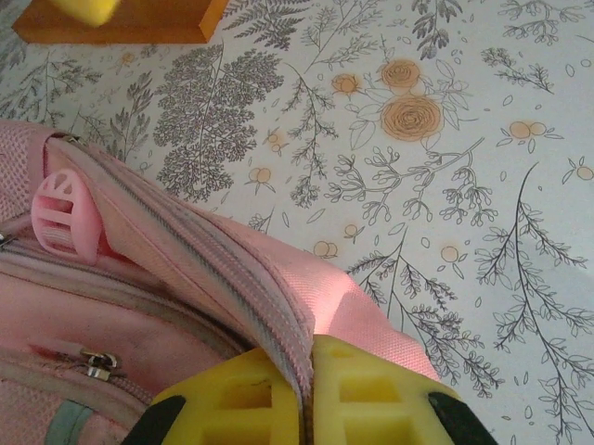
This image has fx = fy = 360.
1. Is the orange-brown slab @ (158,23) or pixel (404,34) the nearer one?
pixel (404,34)
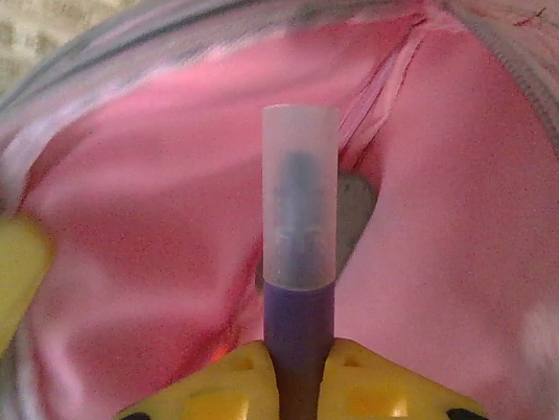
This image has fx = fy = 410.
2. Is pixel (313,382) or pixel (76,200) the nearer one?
pixel (313,382)
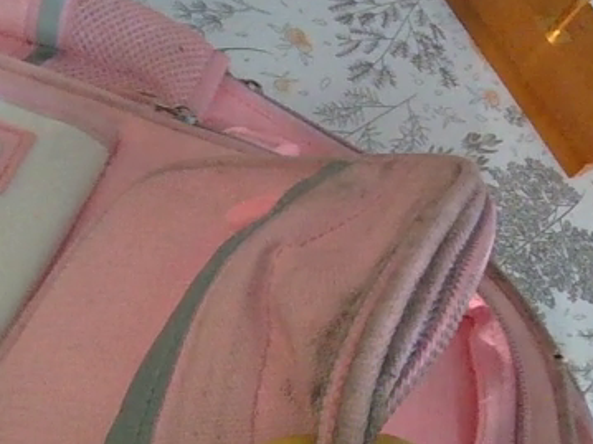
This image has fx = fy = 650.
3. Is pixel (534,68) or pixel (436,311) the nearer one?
pixel (436,311)
